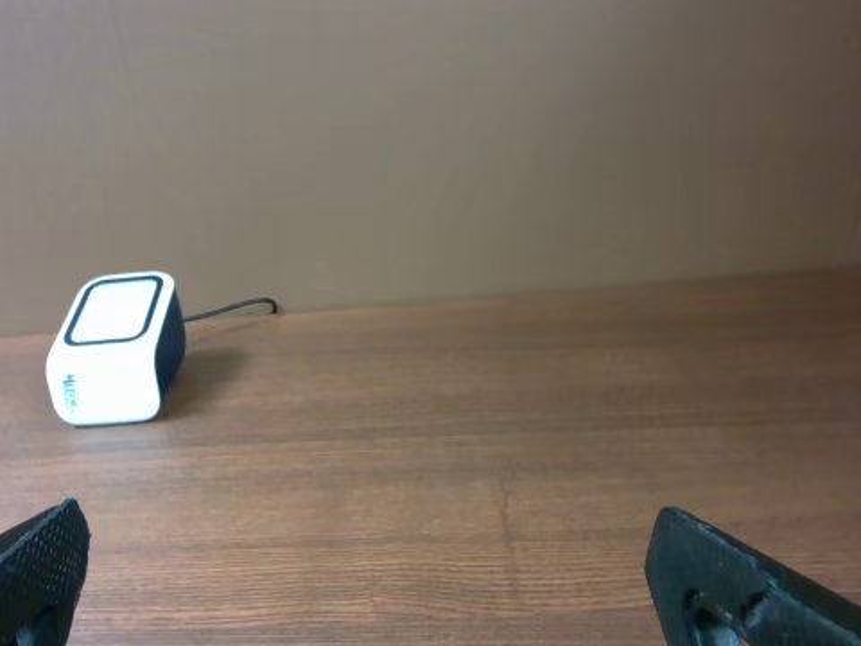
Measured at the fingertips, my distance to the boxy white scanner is 41.2 cm.
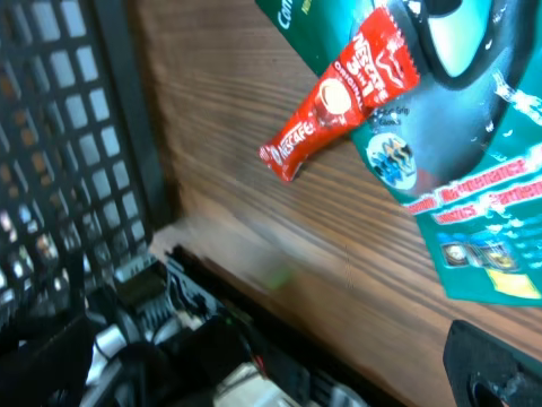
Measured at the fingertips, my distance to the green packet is 10.4 cm.
